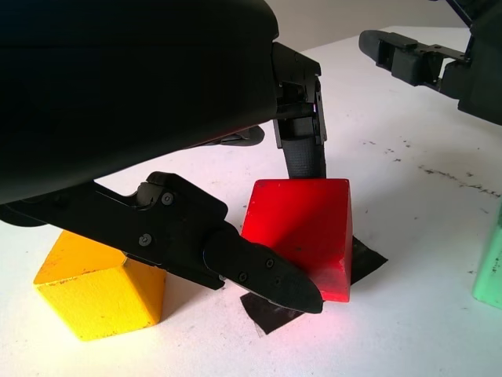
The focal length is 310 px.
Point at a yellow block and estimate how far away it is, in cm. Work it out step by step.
Location: (97, 287)
Edge pixels: (40, 268), (158, 322)
Apparent size = √((158 − 40)² + (322 − 268)²) = 130 px
Real size ≈ 6.7 cm
Depth = focal length × real size ÷ apparent size = 310 × 6.7 ÷ 130 = 16.0 cm
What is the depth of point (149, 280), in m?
0.171
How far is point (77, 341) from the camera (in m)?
0.174
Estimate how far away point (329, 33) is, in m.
0.630
